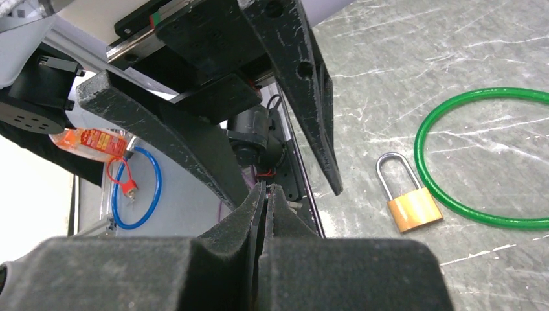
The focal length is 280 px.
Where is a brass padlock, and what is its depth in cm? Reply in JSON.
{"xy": [414, 210], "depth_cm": 36.9}
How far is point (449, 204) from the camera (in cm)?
36.0
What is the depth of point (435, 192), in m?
0.374
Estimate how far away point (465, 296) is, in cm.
32.6
